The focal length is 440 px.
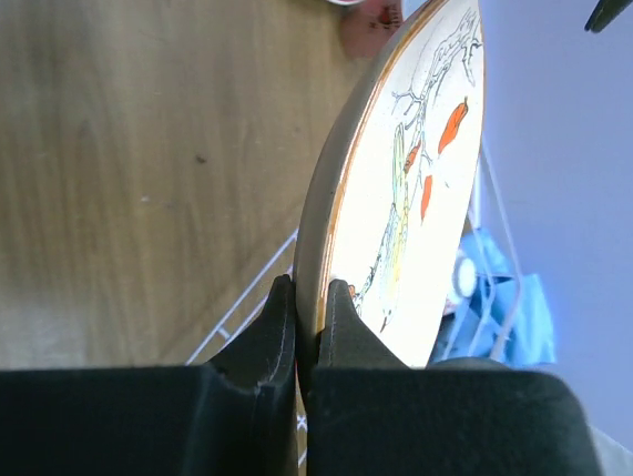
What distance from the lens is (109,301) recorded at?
30.6cm

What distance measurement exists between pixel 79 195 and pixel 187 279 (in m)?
0.101

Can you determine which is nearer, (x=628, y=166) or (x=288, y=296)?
(x=288, y=296)

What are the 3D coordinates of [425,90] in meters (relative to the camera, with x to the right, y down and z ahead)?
(0.047, -0.063, 0.184)

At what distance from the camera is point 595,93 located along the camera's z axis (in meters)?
0.608

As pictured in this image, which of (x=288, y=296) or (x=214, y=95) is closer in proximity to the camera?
(x=288, y=296)

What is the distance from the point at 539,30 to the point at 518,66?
0.057 meters

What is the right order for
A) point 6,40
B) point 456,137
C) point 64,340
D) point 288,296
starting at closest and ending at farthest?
1. point 288,296
2. point 456,137
3. point 6,40
4. point 64,340

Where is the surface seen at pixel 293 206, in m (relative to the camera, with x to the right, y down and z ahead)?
(-0.022, -0.030, 0.428)

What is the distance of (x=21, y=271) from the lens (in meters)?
0.268

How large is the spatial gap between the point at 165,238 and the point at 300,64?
0.708 ft

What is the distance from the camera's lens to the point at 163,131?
32.8cm

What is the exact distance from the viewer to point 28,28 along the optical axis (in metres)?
0.263

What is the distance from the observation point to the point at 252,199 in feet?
1.281

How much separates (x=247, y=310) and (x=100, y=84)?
212 mm

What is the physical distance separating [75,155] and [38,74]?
5.1 centimetres

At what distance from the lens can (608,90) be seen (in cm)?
59.7

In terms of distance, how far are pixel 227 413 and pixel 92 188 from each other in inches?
11.46

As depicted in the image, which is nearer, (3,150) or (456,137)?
(456,137)

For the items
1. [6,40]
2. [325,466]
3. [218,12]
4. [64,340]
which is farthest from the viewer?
[218,12]

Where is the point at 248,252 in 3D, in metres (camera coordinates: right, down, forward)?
(-0.060, 0.013, 0.391)

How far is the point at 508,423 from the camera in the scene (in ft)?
0.098

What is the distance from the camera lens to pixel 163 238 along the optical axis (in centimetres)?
33.3
